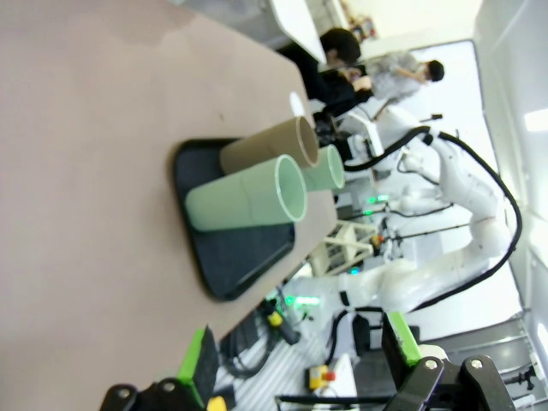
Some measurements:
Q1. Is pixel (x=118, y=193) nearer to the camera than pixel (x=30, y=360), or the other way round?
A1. The nearer one is pixel (x=30, y=360).

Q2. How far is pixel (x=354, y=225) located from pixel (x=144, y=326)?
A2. Just about 2003 mm.

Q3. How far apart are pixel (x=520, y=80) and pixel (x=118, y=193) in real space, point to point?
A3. Around 3350 mm.

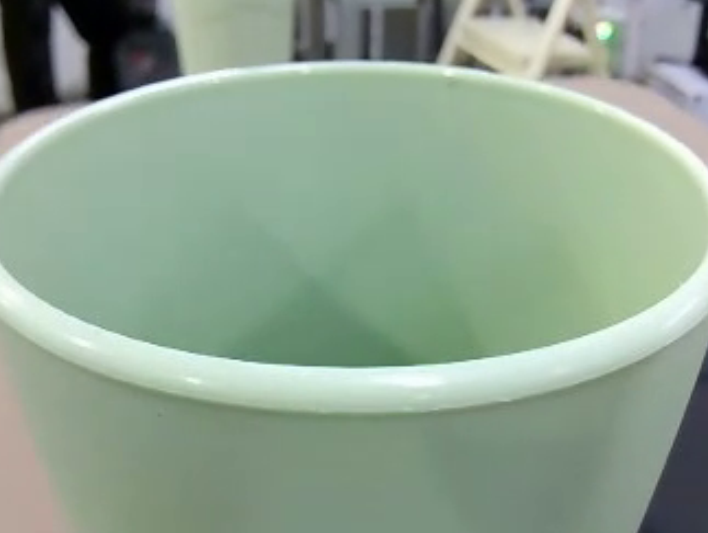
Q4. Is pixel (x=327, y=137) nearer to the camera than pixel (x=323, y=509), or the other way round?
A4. The nearer one is pixel (x=323, y=509).

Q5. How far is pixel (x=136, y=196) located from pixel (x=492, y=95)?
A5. Just about 52 mm.

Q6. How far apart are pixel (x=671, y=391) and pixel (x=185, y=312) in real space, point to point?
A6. Around 75 mm.

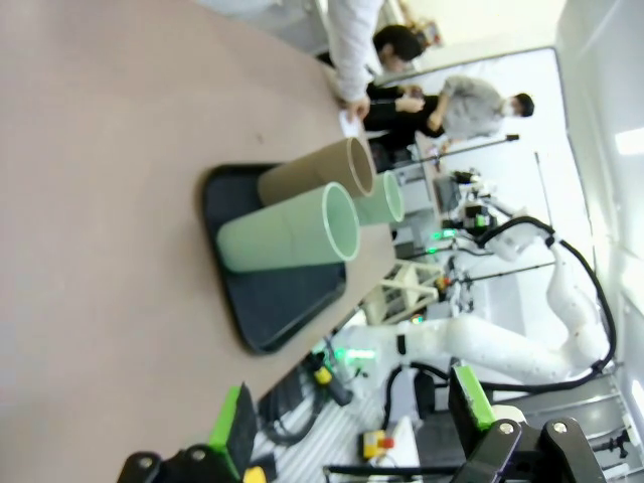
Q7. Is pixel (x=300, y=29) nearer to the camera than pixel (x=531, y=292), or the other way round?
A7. The nearer one is pixel (x=300, y=29).

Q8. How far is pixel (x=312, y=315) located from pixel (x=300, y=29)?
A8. Just about 1144 mm.

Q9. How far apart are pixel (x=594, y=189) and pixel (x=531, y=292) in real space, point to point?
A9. Around 1346 mm.

